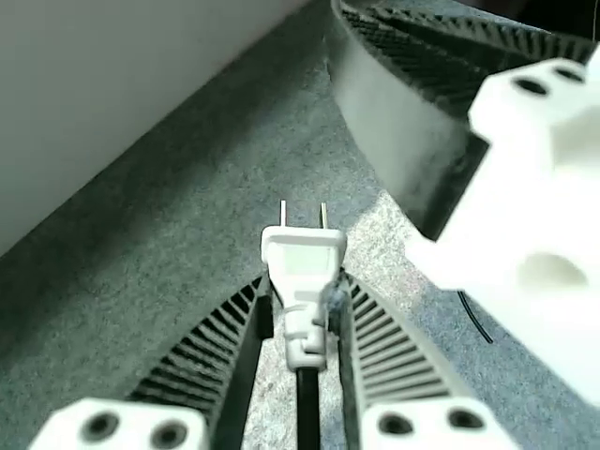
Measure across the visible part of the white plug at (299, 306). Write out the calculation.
Actual size ≈ 4.4 cm
Edges: (295, 370), (305, 227)
Size in pixels = √((305 − 295)² + (370 − 227)²) = 143 px
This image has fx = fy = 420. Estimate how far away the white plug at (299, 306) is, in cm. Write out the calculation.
Depth = focal length × actual size ÷ size in pixels = 420 × 4.4 ÷ 143 = 12.9 cm
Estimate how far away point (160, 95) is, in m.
0.495
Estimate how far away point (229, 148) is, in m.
0.478
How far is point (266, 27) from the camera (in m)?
0.570
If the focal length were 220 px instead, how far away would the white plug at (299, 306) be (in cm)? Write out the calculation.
Depth = focal length × actual size ÷ size in pixels = 220 × 4.4 ÷ 143 = 6.8 cm
